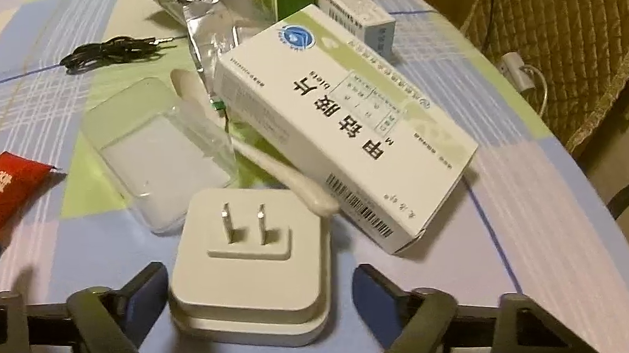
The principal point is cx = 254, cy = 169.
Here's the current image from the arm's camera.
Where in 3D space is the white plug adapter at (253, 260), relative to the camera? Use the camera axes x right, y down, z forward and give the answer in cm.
(-0.2, 3.2, 15.3)

